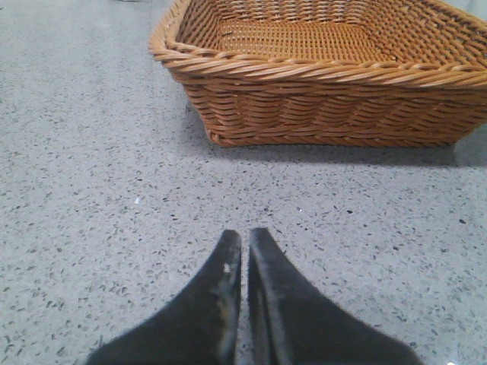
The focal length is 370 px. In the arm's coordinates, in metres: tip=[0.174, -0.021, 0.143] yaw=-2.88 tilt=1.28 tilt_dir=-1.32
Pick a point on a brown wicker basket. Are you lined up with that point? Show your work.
Brown wicker basket: at (328, 99)
Going straight down, the gripper lands at: (232, 344)
Error right in the image ≈ 0.044 m
Error up in the image ≈ 0.105 m
Image right, in the arm's axes = (cos(yaw), sin(yaw)) = (cos(-2.88), sin(-2.88)) = (-0.966, -0.259)
Image up, in the arm's axes = (-sin(yaw), cos(yaw)) = (0.259, -0.966)
Move = error right × image right + error up × image up = 0.044 × (-0.966, -0.259) + 0.105 × (0.259, -0.966) = (-0.015, -0.113) m
Target = tip + move = (0.174, -0.021) + (-0.015, -0.113) = (0.159, -0.134) m
Distance to move = √((-0.015)² + (-0.113)²) = 0.114 m
Lined up (within 0.02 m)? 0.114 ≥ 0.02, so no
